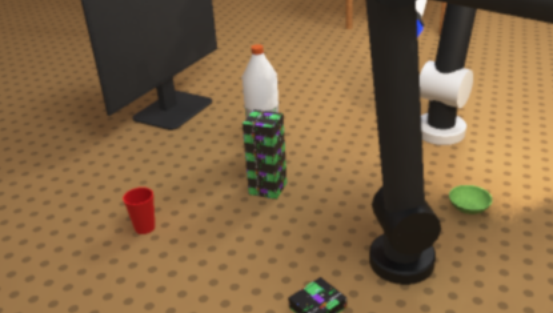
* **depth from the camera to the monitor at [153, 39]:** 1.7 metres
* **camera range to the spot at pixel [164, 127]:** 1.8 metres
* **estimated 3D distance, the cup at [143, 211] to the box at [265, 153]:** 0.3 metres
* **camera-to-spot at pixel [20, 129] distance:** 1.8 metres
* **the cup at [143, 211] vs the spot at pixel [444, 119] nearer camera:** the cup at [143, 211]
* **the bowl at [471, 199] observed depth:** 1.4 metres
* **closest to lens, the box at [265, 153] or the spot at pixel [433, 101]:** the box at [265, 153]
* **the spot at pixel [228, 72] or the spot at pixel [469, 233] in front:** the spot at pixel [469, 233]
